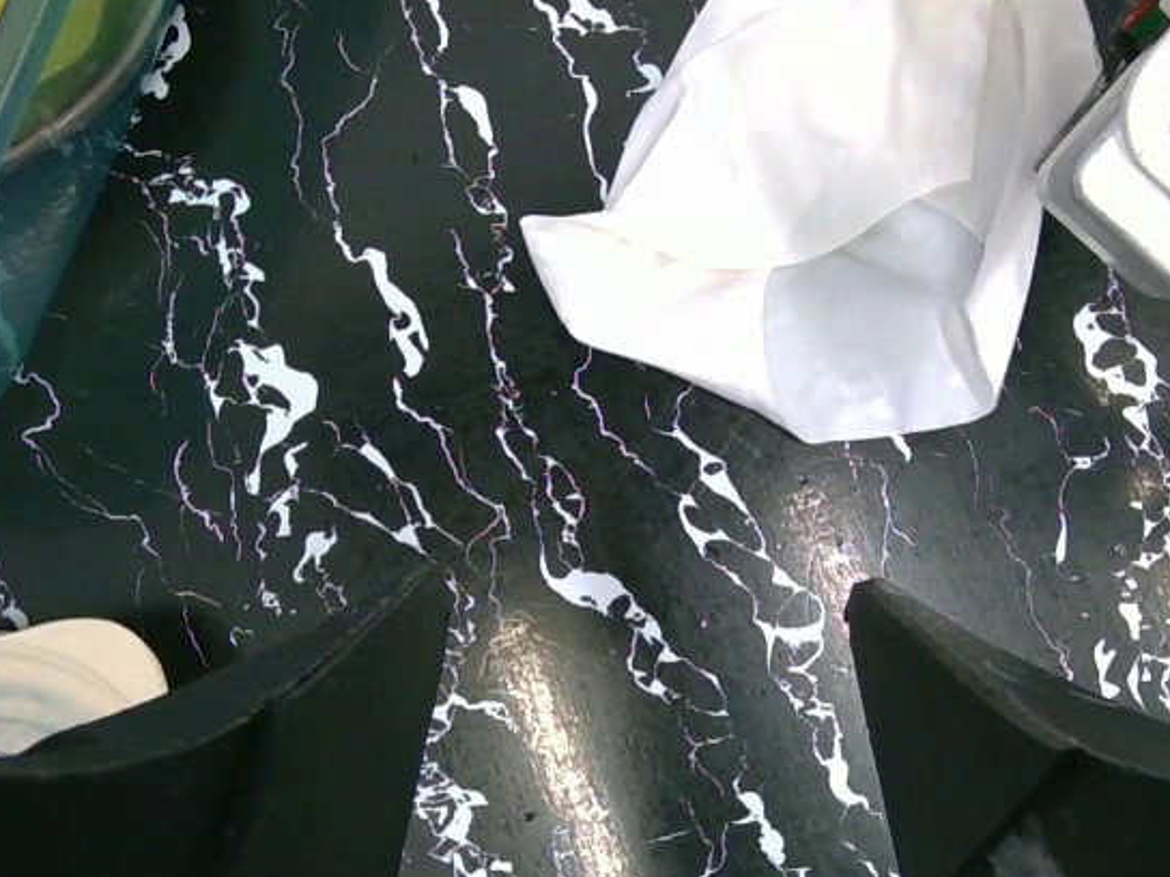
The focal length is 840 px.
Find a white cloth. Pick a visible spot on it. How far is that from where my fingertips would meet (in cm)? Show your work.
Where the fingertips would meet: at (652, 591), depth ≈ 14.9 cm
White cloth: at (811, 243), depth ≈ 31.8 cm
Ahead = object depth - fingertip depth = 31.8 - 14.9 = 16.9 cm
Right of the fingertips ≈ 5.8 cm
Down from the fingertips ≈ -11.0 cm
Total distance = √(ahead² + right² + down²) = √(16.9² + 5.8² + (-11.0)²) = 21.0 cm
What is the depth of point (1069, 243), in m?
0.32
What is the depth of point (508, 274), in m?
0.32
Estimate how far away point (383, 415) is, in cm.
31.5
